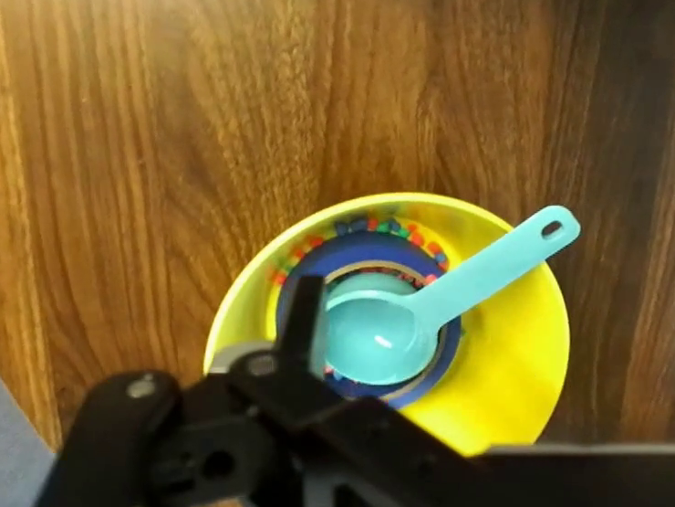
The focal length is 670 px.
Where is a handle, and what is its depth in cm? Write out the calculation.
Position in the image: (545, 232)
Opposite edges: (416, 317), (573, 216)
Span in pixels = sqrt((573 - 416)^2 + (317 - 216)^2) = 187 px
Physical span: about 8.7 cm
Distance from the camera = focal length * physical span / span in pixels = 670 * 8.7 / 187 = 31.2 cm
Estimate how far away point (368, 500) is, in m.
0.08
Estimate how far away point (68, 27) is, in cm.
30.8
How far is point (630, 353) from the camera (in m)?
0.43
